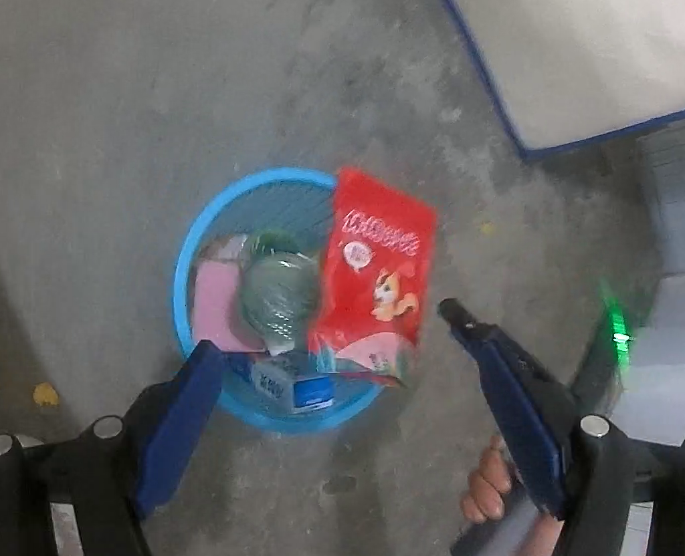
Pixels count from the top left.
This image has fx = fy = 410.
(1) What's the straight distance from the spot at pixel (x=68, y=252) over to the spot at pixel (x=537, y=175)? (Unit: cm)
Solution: 112.4cm
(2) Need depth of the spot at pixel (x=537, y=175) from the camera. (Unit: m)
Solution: 1.058m
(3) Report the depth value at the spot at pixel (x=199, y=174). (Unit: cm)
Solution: 54.9cm
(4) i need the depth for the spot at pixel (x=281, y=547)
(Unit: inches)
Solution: 22.4in
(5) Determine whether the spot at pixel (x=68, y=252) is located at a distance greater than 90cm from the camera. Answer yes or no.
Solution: no
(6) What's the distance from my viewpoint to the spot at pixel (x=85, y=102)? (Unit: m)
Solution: 0.454m
